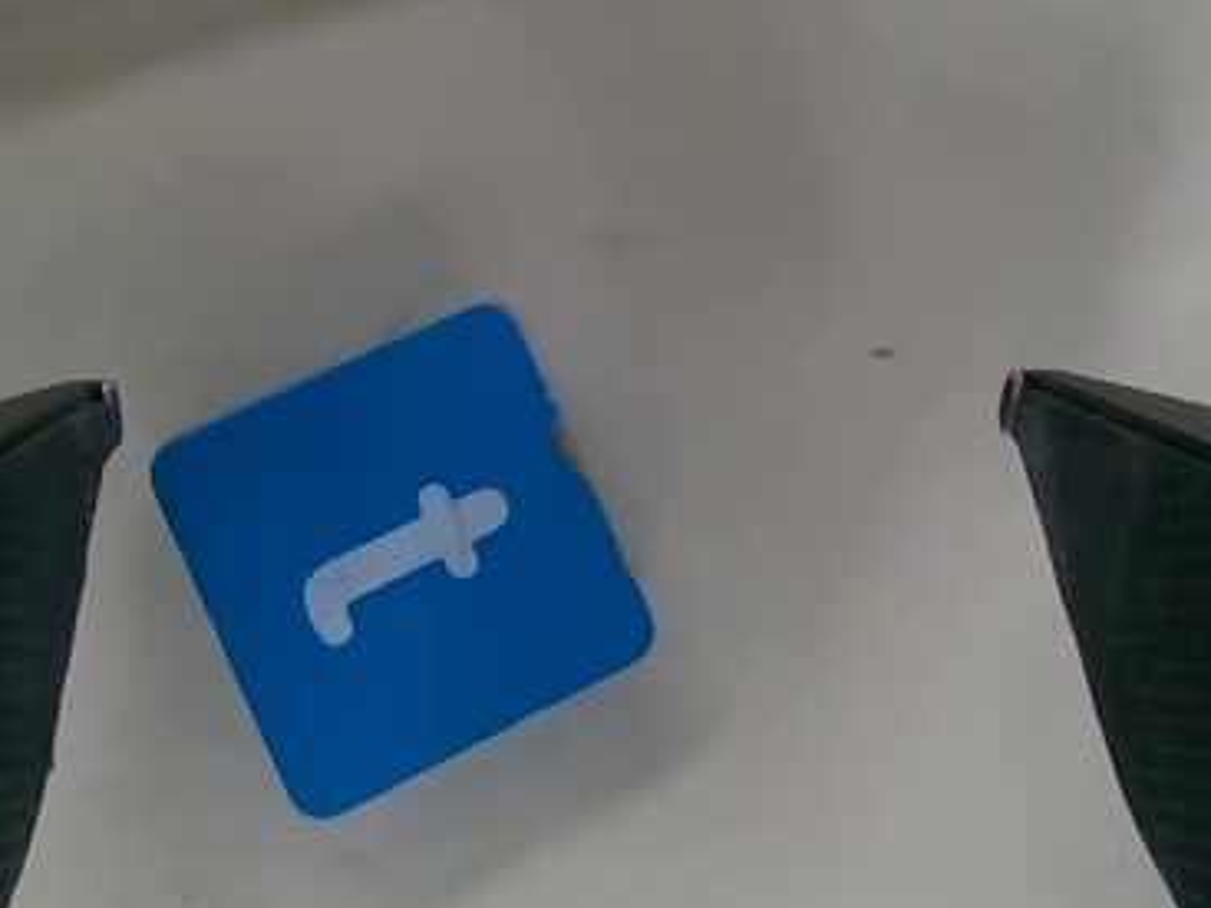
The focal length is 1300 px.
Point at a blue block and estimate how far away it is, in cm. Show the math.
Position in the image: (404, 559)
Edges: (319, 377), (485, 737)
Apparent size = √((485 − 319)² + (737 − 377)²) = 396 px
Physical size ≈ 3.3 cm
Distance from the camera = focal length × physical size / apparent size = 1300 × 3.3 / 396 = 10.8 cm
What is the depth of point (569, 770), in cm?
11.2
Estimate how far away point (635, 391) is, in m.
0.121
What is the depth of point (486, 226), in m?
0.122
